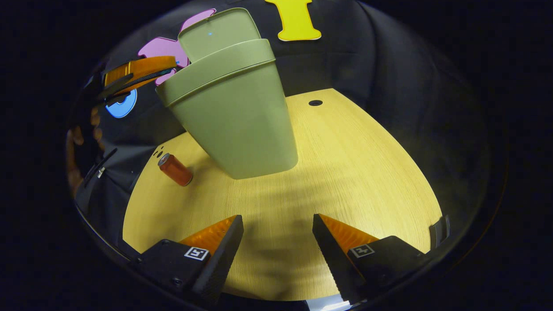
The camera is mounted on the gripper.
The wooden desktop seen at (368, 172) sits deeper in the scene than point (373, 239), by 17.5 cm.
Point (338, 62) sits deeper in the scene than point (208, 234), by 32.0 cm.
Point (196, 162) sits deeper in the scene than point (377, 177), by 20.3 cm.
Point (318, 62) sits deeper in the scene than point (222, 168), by 11.9 cm.
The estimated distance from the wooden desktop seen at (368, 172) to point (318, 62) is 48.1 cm.
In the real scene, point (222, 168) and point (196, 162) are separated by 20.0 cm, point to point.
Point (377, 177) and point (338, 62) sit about 51.1 cm from each other.
